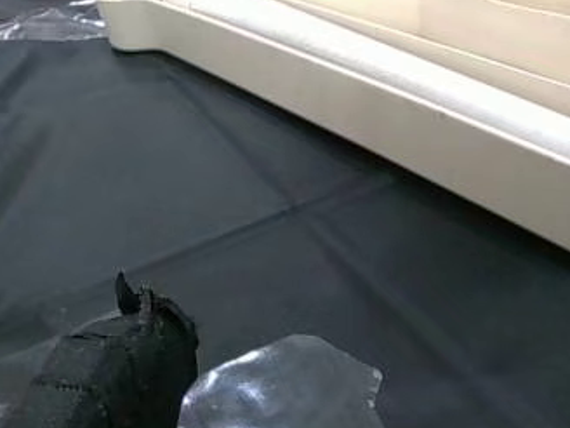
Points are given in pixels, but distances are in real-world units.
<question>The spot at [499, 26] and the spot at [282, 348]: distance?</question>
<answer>24.7 centimetres.</answer>
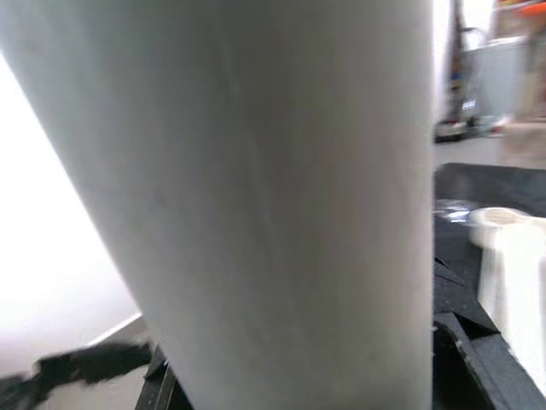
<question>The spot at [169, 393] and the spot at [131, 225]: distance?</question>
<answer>3.6 centimetres.</answer>
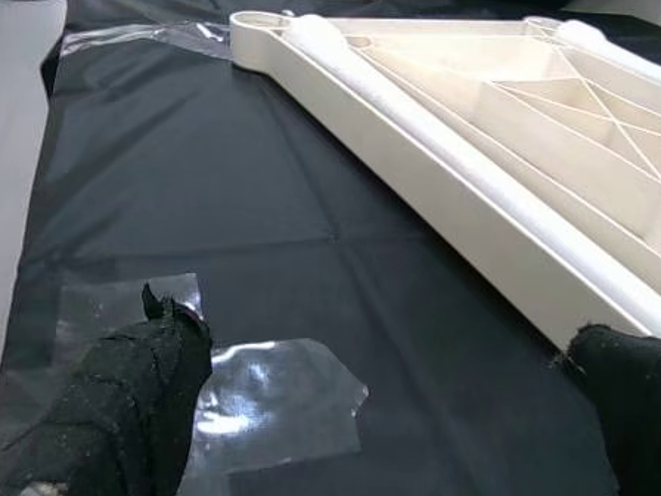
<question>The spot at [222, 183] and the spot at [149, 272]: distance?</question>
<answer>9.0 centimetres.</answer>
